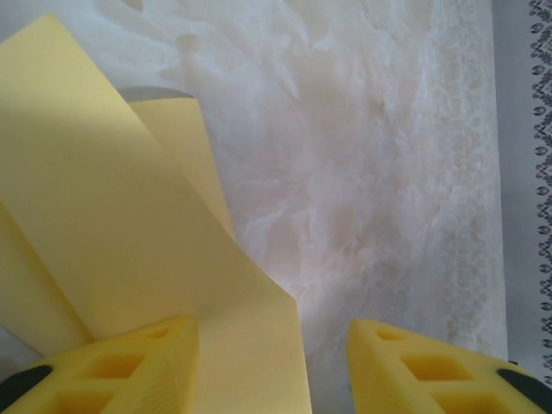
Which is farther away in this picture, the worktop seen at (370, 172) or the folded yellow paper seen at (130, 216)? the worktop
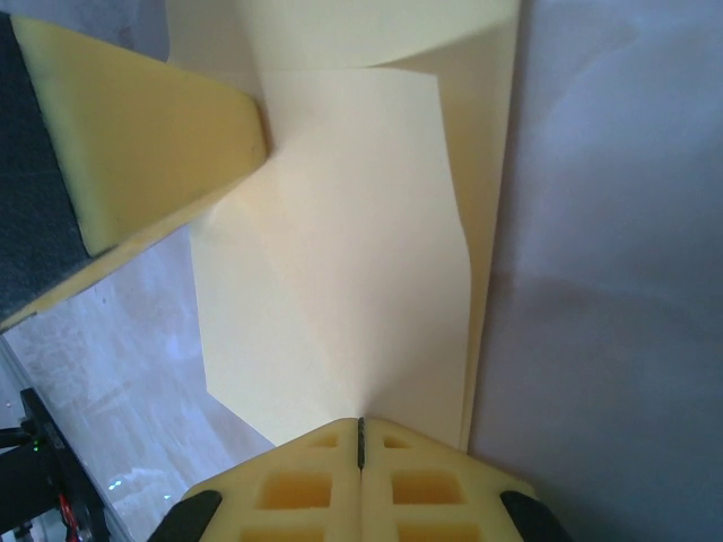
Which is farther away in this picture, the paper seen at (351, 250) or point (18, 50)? the paper seen at (351, 250)
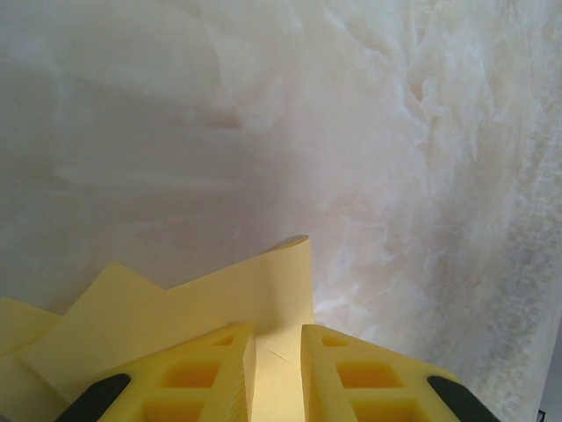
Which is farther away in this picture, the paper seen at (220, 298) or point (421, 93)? point (421, 93)
